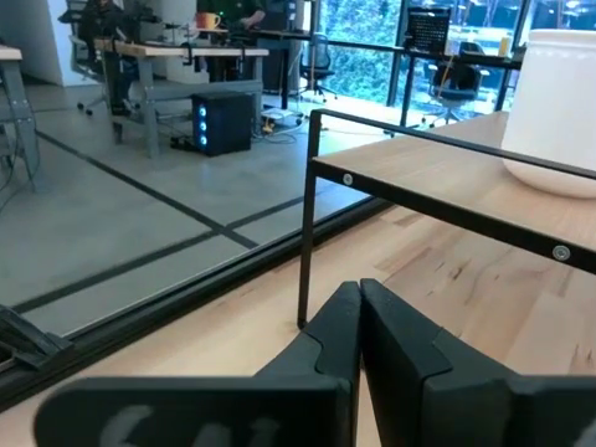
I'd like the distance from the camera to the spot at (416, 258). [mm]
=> That's 462 mm.
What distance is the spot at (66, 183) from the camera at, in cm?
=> 287.6 cm, roughly.
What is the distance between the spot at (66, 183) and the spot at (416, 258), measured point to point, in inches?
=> Looks like 118.0 in.
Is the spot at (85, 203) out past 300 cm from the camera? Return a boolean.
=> False
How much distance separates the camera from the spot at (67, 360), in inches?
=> I'd say 11.3 in.
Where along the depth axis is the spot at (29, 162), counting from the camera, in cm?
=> 267.8 cm, roughly.
